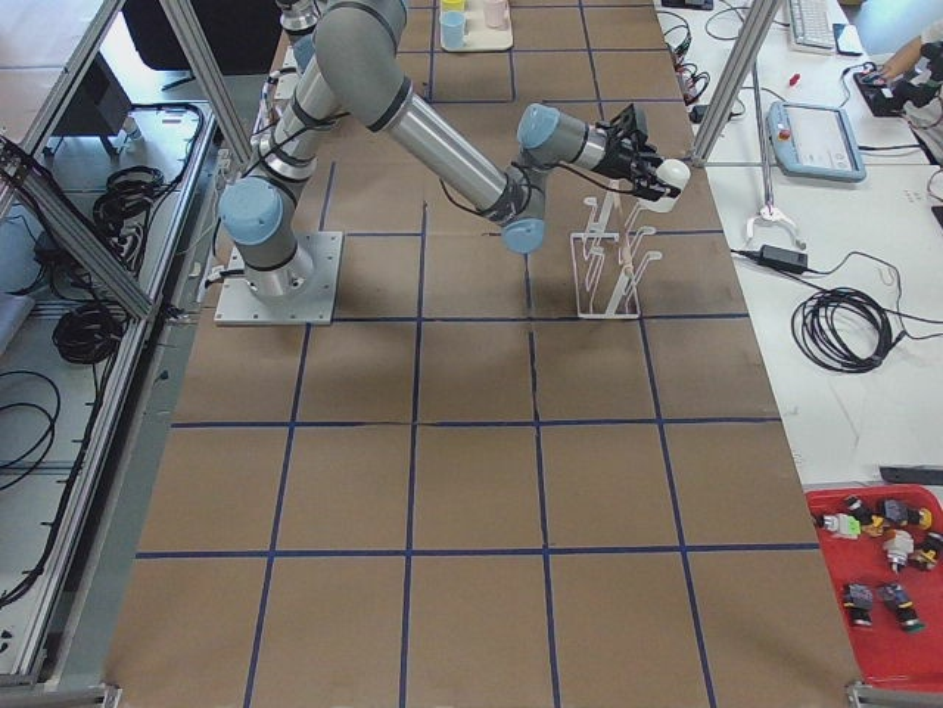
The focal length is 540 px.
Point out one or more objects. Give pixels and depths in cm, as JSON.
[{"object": "blue teach pendant", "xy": [802, 139], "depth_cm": 151.7}, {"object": "coiled black cable", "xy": [814, 329], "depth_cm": 123.9}, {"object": "red parts tray", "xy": [883, 543], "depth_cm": 100.1}, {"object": "cream serving tray", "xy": [481, 36], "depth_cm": 168.5}, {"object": "white keyboard", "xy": [812, 30], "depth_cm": 176.6}, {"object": "black power adapter", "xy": [781, 257], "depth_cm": 132.9}]
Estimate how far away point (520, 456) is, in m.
1.03
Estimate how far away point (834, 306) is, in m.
1.24
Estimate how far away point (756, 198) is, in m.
1.44
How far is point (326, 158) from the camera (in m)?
1.43
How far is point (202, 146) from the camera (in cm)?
241.8
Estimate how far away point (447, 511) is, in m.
0.98
